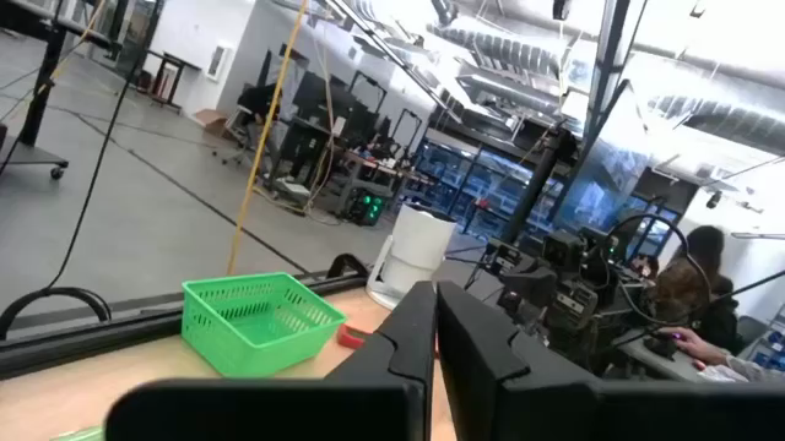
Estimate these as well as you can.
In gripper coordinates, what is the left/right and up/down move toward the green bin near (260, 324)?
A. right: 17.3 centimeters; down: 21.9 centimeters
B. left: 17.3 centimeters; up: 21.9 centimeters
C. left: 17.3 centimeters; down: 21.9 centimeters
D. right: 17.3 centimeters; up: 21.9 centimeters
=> C. left: 17.3 centimeters; down: 21.9 centimeters
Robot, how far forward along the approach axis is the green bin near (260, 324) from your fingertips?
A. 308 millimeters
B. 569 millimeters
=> A. 308 millimeters
